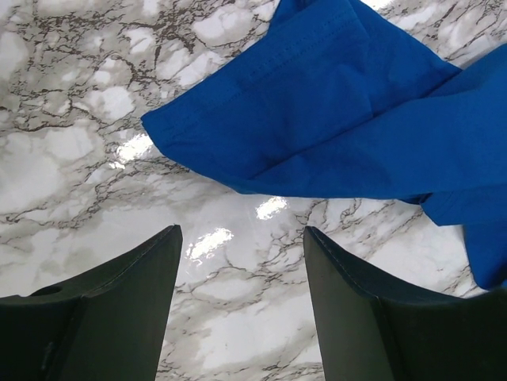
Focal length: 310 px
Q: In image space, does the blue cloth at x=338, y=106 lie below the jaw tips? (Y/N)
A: N
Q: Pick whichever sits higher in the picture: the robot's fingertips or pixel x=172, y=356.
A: the robot's fingertips
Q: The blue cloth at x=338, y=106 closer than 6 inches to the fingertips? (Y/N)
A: Y
